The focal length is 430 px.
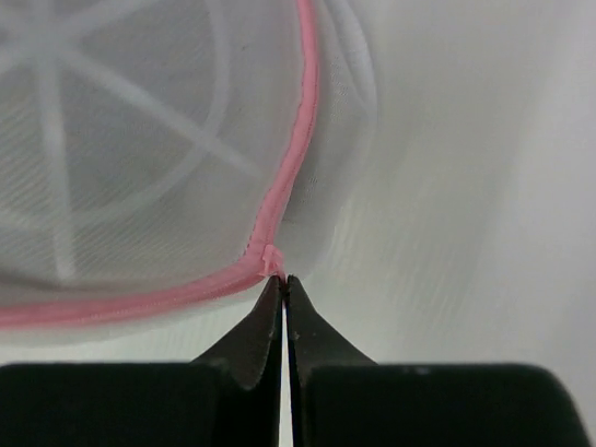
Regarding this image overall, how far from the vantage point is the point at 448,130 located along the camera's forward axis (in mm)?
203

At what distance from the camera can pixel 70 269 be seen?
8.30 inches

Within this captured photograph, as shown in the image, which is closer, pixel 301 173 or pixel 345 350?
pixel 345 350

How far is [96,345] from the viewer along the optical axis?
8.63 inches

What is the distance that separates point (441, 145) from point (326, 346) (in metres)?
0.15

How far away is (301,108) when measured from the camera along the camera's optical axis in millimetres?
207

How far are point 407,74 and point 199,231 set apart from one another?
0.410ft

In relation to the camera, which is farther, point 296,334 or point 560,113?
point 560,113

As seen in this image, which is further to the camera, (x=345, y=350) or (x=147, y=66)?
(x=147, y=66)

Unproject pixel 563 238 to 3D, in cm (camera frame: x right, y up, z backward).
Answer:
(13.5, -0.8, -21.8)

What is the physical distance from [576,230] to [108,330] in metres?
0.24

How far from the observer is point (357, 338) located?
221 millimetres

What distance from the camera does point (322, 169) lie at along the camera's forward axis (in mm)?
203

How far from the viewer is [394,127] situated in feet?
0.66

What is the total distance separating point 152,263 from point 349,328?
0.347 feet

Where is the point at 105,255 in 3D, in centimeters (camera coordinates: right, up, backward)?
(-9.7, -1.6, -21.2)

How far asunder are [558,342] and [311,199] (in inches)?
6.12

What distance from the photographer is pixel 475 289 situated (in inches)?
8.66

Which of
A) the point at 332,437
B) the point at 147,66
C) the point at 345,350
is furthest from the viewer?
the point at 147,66

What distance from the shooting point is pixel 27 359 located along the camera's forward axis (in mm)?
217

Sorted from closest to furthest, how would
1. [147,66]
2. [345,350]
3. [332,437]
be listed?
[332,437] → [345,350] → [147,66]

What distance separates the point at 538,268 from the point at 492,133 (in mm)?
74

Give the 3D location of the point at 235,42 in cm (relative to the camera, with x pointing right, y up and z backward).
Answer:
(-3.0, 8.6, -20.2)
